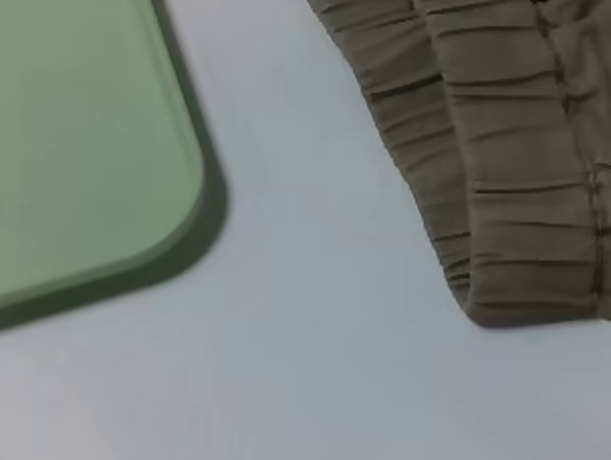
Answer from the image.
**Question:** How far does point (126, 224) lie from the point of view of this shot?
A) 82.1 centimeters B) 166.5 centimeters C) 20.0 centimeters D) 40.5 centimeters
**Answer:** D

**Question:** Give the depth of point (170, 3) relative to the camera.
A) 46.1 centimeters B) 26.3 centimeters
**Answer:** A

**Question:** Find the difference in distance from the camera, point (51, 164) versus point (581, 420).
A) 3.3 centimeters B) 5.8 centimeters
**Answer:** B

**Question:** Which one is more distant from the lens: point (249, 57) or point (434, 392)?
A) point (249, 57) B) point (434, 392)
**Answer:** A

**Question:** how far away is point (605, 434) from the camera in this shot
A) 35.9 centimeters B) 61.7 centimeters
**Answer:** A

